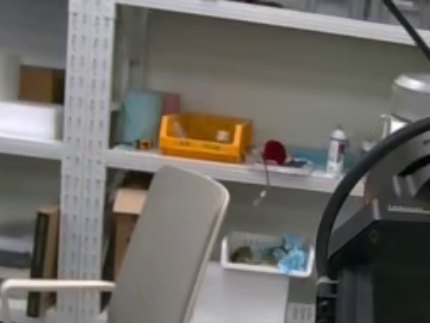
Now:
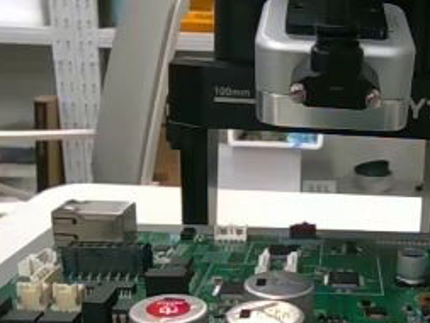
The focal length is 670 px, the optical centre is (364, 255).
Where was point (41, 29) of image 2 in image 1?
[53, 144]
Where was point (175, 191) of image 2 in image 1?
out of view
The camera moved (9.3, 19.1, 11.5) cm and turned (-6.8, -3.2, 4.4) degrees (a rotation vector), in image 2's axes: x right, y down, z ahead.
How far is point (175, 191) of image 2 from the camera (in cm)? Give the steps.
Same point in image 1: out of view, so can't triangulate
Depth: about 86.6 cm
